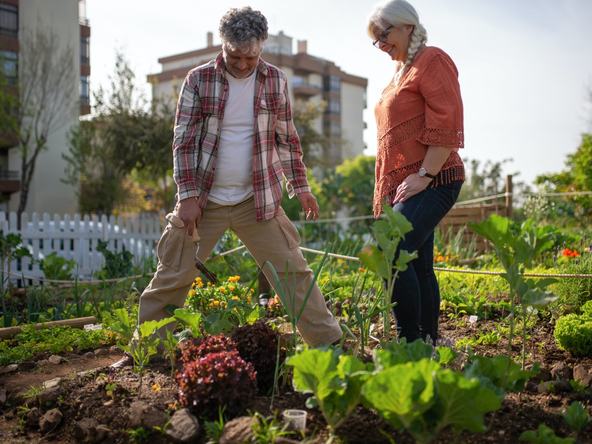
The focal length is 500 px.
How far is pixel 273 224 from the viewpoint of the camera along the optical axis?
7.70ft

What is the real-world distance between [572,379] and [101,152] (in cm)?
1935

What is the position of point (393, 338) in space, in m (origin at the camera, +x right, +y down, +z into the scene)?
(0.47, 0.56, 2.40)

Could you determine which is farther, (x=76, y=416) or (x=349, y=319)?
(x=349, y=319)

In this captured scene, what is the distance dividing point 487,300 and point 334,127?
39.9m

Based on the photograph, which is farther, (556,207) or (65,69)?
(65,69)

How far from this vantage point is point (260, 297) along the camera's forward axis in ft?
12.6

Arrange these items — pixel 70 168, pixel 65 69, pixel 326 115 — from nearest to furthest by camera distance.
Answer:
pixel 65 69, pixel 70 168, pixel 326 115

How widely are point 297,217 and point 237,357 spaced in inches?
346

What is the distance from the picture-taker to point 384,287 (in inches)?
72.6

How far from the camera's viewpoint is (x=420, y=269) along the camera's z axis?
7.13 feet

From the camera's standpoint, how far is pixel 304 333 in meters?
2.14

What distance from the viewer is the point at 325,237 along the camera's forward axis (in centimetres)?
945

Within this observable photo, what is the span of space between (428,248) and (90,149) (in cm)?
1961

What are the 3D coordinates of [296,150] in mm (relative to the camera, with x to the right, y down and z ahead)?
(6, -364, 2575)

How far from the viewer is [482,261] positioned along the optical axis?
5.47 metres

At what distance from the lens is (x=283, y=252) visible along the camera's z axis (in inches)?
91.7

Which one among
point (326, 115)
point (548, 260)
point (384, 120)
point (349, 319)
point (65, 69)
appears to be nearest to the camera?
point (384, 120)

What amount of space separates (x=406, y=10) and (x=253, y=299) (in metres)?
2.25

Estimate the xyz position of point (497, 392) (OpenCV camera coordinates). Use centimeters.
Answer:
(53, 45, 131)

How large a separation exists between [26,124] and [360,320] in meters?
20.9

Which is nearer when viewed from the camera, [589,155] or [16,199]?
[589,155]

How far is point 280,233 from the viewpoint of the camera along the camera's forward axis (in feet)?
7.71
